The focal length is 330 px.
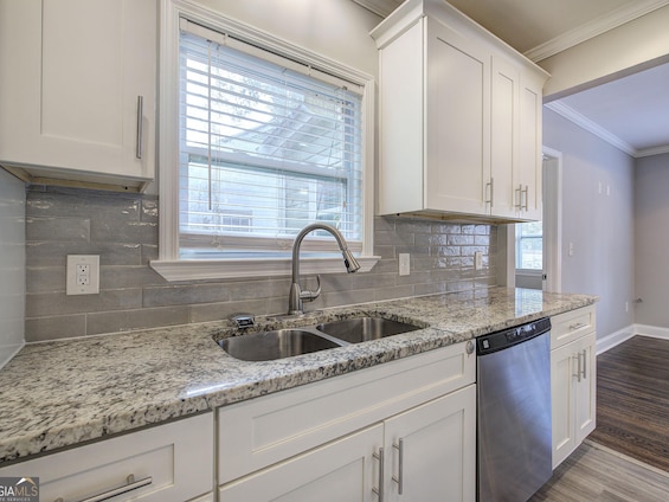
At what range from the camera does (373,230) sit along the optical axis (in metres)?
1.77

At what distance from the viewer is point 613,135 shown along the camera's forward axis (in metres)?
3.82

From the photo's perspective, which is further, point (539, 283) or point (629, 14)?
point (539, 283)

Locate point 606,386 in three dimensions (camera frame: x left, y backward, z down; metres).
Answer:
(-2.39, -2.83, 1.19)

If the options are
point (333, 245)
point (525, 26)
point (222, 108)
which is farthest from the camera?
point (525, 26)

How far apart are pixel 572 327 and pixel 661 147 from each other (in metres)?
4.26

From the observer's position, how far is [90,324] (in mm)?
1093

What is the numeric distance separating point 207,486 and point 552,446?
1.67 meters

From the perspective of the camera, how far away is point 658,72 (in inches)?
96.5

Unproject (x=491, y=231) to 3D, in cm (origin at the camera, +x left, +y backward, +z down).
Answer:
(-118, -242, -15)

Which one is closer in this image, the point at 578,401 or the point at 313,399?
the point at 313,399

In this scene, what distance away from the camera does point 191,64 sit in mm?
1287

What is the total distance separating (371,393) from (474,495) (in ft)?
2.39

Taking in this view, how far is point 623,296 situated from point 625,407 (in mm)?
2397

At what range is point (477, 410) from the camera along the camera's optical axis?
1.22m

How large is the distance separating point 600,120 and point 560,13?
2189 mm

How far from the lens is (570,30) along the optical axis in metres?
1.95

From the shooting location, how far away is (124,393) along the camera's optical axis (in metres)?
0.68

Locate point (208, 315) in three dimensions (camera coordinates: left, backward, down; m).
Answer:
(0.48, -1.29, 0.25)

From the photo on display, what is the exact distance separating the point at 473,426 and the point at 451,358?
31 centimetres

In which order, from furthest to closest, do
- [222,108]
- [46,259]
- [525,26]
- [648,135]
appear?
1. [648,135]
2. [525,26]
3. [222,108]
4. [46,259]

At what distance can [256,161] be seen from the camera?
1.43 m

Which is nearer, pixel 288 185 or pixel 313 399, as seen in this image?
pixel 313 399
